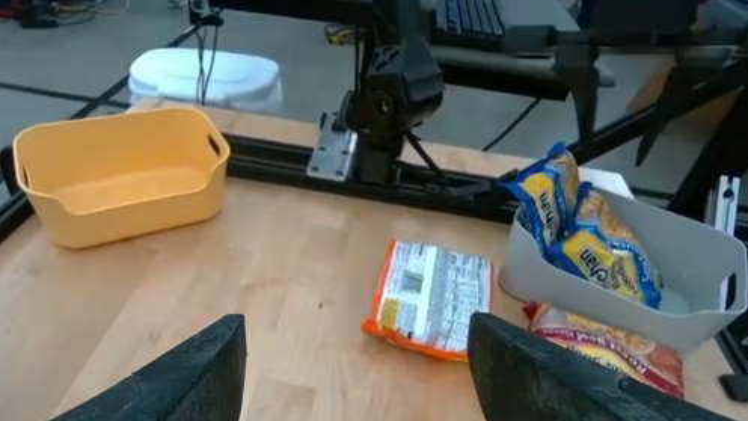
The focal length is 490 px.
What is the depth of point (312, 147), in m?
0.66
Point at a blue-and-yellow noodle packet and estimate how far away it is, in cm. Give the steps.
Location: (545, 184)
Opposite edges: (529, 167), (569, 218)
Apparent size = sqrt((569 - 529)**2 + (218 - 167)**2) = 65 px
Physical size ~ 6.5 cm
Depth = focal length * physical size / apparent size = 490 * 6.5 / 65 = 49.0 cm
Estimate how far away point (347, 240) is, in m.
0.54
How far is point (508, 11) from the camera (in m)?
0.96
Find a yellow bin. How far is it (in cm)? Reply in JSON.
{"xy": [119, 172], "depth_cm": 57.5}
